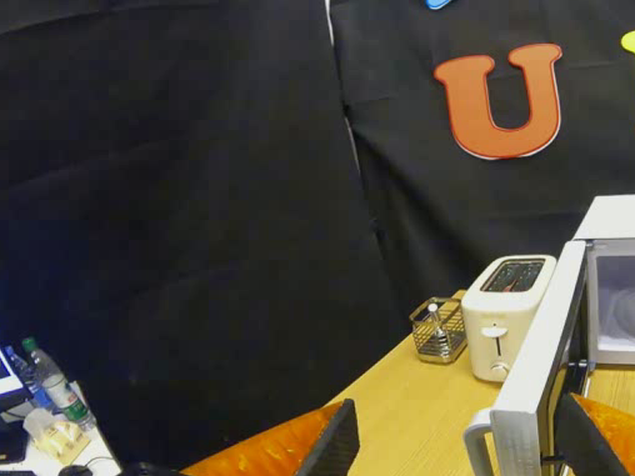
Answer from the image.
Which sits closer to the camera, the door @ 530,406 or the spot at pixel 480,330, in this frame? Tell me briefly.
The door @ 530,406, it seems.
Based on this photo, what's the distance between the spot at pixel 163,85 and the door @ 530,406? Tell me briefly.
Estimated: 91.0 centimeters.
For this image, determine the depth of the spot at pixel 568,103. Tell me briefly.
Close to 66.8 centimeters.
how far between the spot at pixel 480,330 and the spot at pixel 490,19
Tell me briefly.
Straight line: 76.6 centimeters.
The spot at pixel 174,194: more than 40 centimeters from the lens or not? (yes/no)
yes
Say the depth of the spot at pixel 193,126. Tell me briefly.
Around 83.3 centimeters.
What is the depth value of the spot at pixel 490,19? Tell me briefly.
72.3 centimeters.
